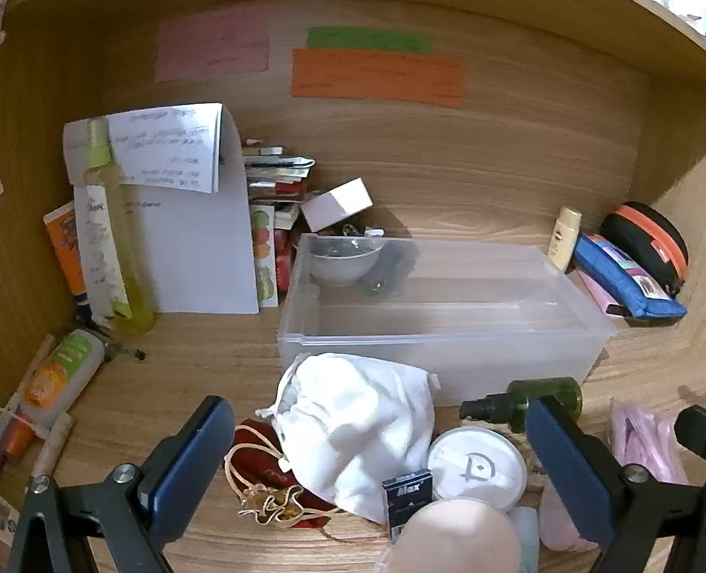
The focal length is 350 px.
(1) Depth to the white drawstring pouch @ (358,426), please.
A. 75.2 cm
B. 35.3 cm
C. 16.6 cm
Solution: C. 16.6 cm
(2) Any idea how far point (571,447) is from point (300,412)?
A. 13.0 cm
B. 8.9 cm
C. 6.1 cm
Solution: A. 13.0 cm
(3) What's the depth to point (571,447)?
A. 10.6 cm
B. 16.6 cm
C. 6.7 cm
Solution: C. 6.7 cm
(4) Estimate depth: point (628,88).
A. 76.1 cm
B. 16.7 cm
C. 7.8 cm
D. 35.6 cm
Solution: D. 35.6 cm
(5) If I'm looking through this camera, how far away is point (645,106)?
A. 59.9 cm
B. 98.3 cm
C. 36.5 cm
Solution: C. 36.5 cm
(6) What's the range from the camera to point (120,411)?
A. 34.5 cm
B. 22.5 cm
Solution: B. 22.5 cm
